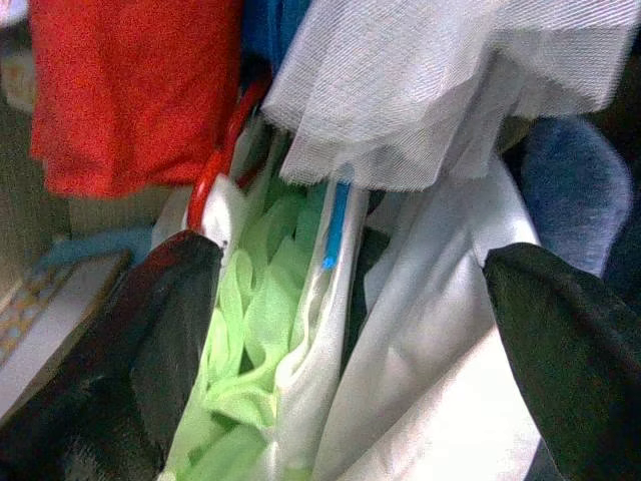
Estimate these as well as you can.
Compute the norm of the vector from the spot at pixel 386,333 to the spot at pixel 75,161. [inches] Round it. Digits only.
7
the depth at the spot at pixel 429,395? [inches] Round it. Digits only.
7
between the spot at pixel 378,401 and the spot at pixel 75,161 which is further from camera
spot at pixel 378,401
Please compare the spot at pixel 386,333 and the spot at pixel 586,399 and say which is nearer to the camera.
spot at pixel 586,399
How far is the spot at pixel 229,327 from where the picture was taken? [inches] Round it. Digits only.
10
Find the depth of the spot at pixel 54,91. [inches] Round it. Digits only.
5
How far do you reckon the spot at pixel 429,395 is from the spot at pixel 586,399? [inches] Round it. Digits only.
5
